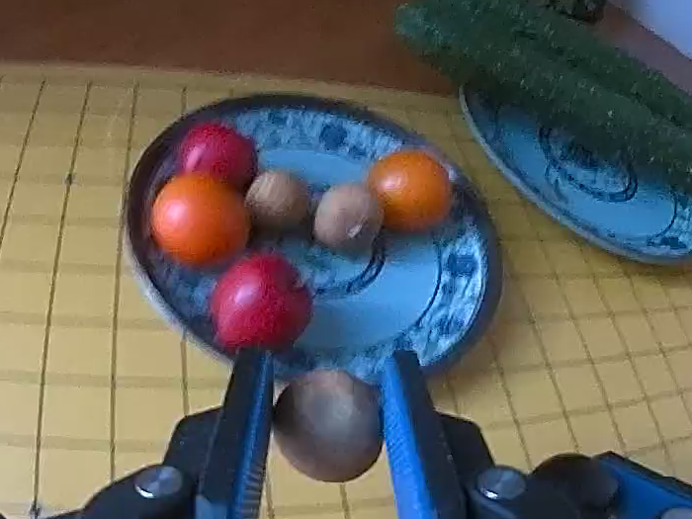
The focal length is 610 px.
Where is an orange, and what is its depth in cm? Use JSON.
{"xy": [408, 184], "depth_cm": 23.7}
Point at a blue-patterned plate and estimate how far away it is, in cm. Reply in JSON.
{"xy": [606, 202], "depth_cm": 30.6}
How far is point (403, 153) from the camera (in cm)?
24.4
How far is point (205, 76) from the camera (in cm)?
30.2
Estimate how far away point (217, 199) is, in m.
0.20
